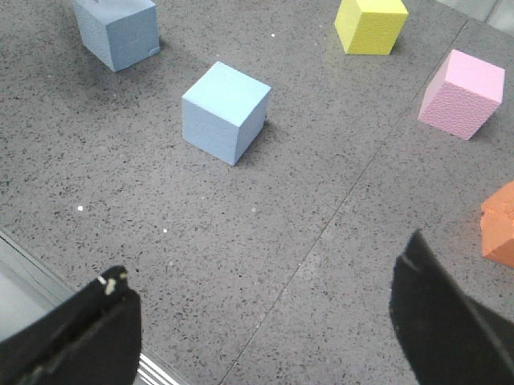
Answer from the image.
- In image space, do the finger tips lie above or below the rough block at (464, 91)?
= below
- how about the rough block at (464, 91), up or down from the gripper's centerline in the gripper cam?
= up
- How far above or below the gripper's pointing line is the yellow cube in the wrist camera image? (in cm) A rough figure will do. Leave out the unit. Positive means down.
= -8
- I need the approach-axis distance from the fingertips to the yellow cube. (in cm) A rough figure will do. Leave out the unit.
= 42
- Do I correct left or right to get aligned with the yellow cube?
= right
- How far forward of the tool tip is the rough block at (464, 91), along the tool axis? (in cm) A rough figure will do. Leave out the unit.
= 32
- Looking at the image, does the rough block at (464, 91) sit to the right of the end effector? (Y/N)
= Y
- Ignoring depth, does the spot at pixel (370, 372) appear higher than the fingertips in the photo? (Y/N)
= N
